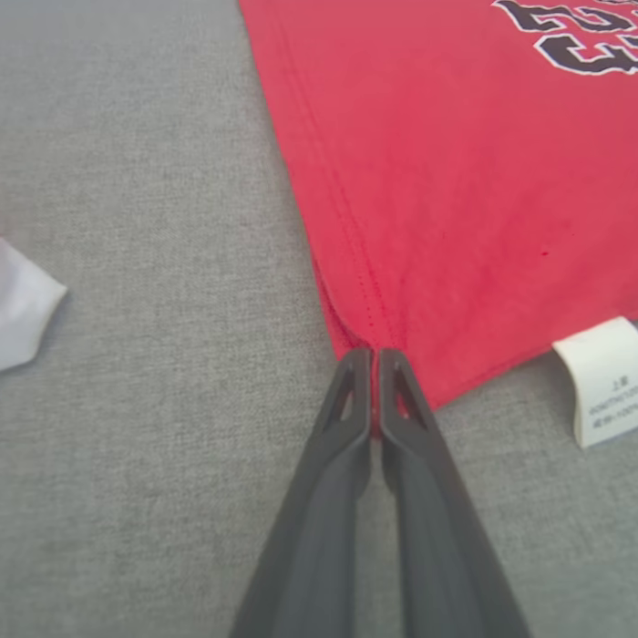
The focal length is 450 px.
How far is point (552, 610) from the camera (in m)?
0.10
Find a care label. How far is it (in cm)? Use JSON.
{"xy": [609, 379], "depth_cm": 11.5}
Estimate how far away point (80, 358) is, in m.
0.12
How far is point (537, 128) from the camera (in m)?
0.18
